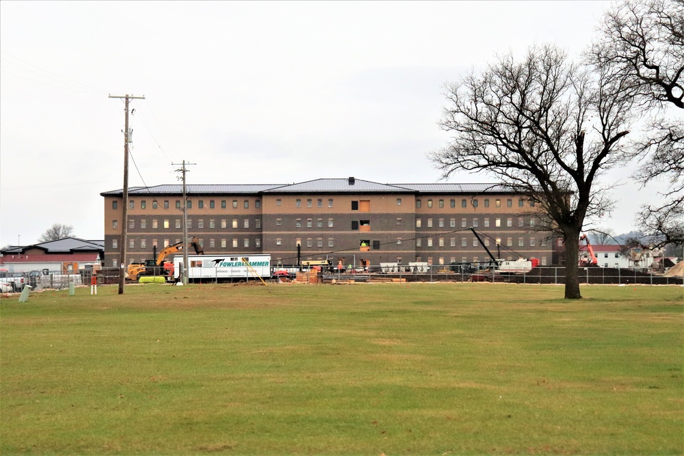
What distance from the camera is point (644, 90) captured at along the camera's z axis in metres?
35.5

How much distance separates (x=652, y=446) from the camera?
9508mm

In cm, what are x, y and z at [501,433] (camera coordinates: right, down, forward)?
(216, 278, 1017)

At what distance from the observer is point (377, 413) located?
11.3 metres

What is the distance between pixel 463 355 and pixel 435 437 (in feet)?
27.4

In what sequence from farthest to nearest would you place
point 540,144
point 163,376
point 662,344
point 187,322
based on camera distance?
point 540,144, point 187,322, point 662,344, point 163,376

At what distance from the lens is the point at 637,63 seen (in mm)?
36000

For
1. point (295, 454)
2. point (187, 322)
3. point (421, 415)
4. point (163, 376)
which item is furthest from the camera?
point (187, 322)

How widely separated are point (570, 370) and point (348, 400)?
584cm

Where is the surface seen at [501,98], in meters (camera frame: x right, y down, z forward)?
(9.35, -7.60, 44.19)

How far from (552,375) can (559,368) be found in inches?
45.6

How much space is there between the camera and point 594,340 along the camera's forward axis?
70.4ft

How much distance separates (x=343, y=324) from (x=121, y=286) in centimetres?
2889

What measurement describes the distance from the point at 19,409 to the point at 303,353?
7727mm

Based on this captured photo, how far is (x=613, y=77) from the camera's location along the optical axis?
122 feet

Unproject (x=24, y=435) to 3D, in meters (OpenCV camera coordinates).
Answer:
(-4.30, 2.81, 10.17)

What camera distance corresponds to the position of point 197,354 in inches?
717

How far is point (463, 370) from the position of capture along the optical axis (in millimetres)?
15609

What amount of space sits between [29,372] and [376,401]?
25.1 feet

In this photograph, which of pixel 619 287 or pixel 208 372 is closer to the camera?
pixel 208 372

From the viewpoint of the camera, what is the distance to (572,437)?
9938 millimetres

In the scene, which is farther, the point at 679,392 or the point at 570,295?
the point at 570,295

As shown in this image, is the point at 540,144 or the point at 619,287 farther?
the point at 619,287
